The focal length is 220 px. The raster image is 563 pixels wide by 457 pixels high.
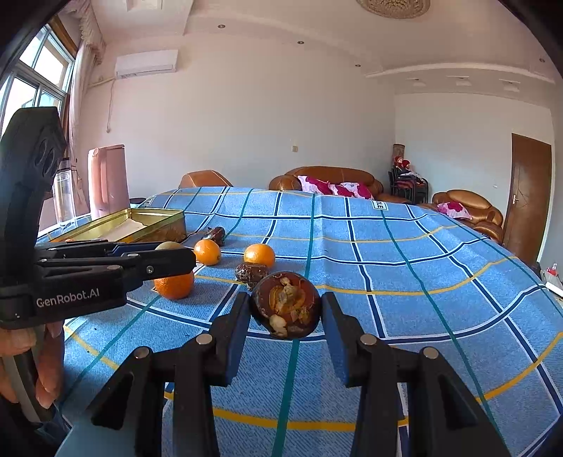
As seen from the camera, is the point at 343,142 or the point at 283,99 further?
the point at 343,142

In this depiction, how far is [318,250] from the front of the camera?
1.100ft

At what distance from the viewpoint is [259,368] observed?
0.137m

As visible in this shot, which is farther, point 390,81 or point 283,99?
point 390,81

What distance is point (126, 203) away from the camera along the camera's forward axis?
508 millimetres

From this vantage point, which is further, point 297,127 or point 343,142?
point 343,142

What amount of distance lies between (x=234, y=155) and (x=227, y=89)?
3.017 feet

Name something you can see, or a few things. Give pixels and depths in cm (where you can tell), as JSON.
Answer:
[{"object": "dark fruit", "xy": [286, 304], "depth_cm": 10.7}, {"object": "window", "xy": [39, 81]}]

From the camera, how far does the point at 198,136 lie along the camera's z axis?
2240mm

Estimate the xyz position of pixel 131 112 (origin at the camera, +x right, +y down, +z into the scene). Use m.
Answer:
(-1.788, -1.519, 1.703)

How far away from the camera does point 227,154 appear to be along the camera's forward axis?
2495 mm

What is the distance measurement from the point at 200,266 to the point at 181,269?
0.514ft

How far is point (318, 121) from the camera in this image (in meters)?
2.917

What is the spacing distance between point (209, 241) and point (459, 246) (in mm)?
388

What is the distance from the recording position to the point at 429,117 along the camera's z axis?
9.837ft

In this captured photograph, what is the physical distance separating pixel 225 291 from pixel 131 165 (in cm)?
261.5

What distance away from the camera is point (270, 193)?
1.631 ft

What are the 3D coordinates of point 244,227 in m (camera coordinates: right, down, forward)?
(-0.080, -0.030, 0.437)
